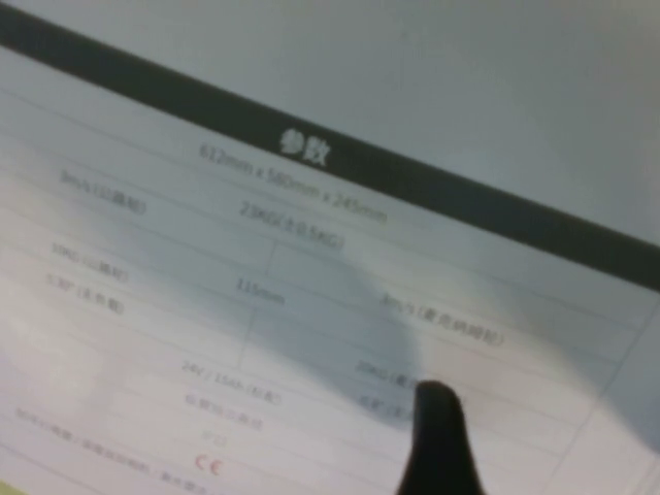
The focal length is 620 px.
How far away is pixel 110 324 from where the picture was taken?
136 millimetres

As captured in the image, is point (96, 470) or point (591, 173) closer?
point (591, 173)

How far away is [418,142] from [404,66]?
0.042 ft

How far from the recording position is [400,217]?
0.371 feet

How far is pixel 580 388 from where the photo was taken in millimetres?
121

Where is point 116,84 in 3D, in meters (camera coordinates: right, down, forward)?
(-0.038, -0.032, 0.115)

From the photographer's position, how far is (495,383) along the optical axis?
124 mm

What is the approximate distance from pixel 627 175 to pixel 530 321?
0.101 ft

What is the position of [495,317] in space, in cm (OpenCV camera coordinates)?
(3.1, 1.1, 11.8)

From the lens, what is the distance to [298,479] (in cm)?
14.3

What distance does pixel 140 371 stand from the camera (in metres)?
0.14

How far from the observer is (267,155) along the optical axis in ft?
0.37

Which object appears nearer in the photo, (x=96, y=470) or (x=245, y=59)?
(x=245, y=59)

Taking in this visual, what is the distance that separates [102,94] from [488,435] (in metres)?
0.10

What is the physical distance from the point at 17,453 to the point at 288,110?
114 mm

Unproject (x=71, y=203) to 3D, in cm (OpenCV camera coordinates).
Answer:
(-5.1, -1.1, 12.6)

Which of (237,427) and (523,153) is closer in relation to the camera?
(523,153)

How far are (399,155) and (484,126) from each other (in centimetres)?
1.5

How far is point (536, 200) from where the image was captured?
0.353ft

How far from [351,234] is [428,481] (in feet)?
0.16

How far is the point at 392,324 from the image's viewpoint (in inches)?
4.82
